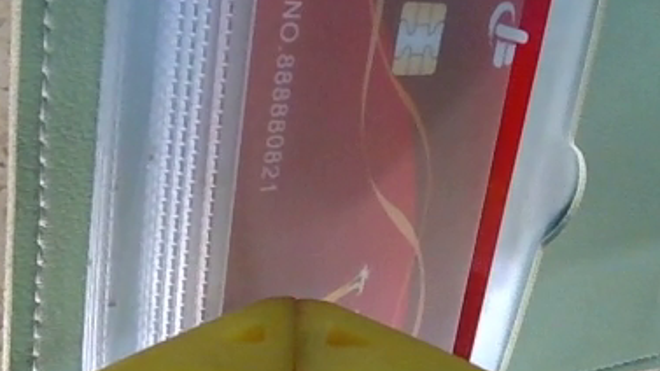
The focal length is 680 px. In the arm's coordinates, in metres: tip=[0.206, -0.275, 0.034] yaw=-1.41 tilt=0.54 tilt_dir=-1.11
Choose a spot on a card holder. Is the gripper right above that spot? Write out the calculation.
Card holder: pixel (62, 144)
Spot straight below the gripper: (257, 295)
Error right in the image ≈ -0.024 m
Error up in the image ≈ 0.026 m
Image right, in the arm's axes = (cos(yaw), sin(yaw)) = (cos(-1.41), sin(-1.41)) = (0.160, -0.987)
Image up, in the arm's axes = (-sin(yaw), cos(yaw)) = (0.987, 0.160)
Move = error right × image right + error up × image up = -0.024 × (0.160, -0.987) + 0.026 × (0.987, 0.160) = (0.022, 0.028) m
Target = tip + move = (0.206, -0.275) + (0.022, 0.028) = (0.228, -0.247) m
Length of the move = √(0.022² + 0.028²) = 0.036 m
Lined up (within 0.02 m)? 0.036 ≥ 0.02, so no
